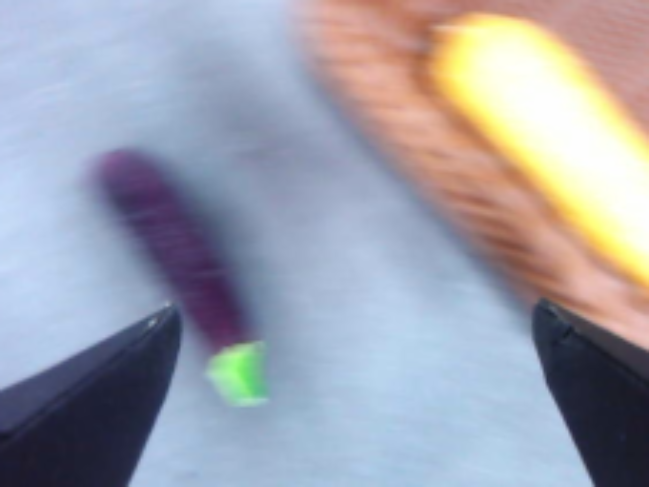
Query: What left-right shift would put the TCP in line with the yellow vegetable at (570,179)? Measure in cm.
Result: Maybe 11.8 cm right.
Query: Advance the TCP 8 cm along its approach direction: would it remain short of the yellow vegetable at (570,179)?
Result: yes
